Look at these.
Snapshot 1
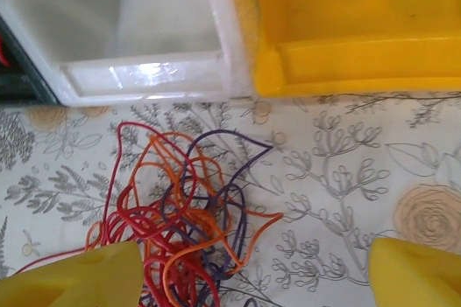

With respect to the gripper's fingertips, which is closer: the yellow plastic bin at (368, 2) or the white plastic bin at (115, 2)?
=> yellow plastic bin
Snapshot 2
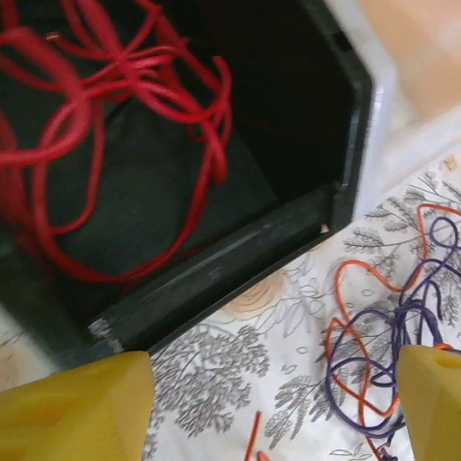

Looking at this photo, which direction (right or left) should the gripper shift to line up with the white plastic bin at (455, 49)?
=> right
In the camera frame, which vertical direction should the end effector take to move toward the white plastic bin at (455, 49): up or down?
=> up
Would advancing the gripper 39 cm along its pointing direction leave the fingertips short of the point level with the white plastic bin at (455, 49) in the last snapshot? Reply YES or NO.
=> NO
